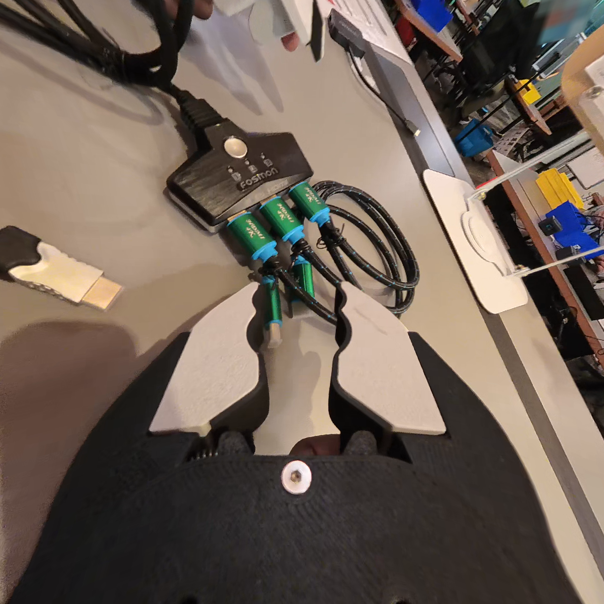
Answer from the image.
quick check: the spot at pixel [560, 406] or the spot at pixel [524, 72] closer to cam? spot at pixel [560, 406]
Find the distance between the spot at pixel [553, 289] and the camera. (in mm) 1223
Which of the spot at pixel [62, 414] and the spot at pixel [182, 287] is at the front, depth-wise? spot at pixel [62, 414]
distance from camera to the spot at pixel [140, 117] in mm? 171
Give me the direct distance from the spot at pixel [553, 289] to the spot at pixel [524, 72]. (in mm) 2934
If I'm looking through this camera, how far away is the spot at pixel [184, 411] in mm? 66
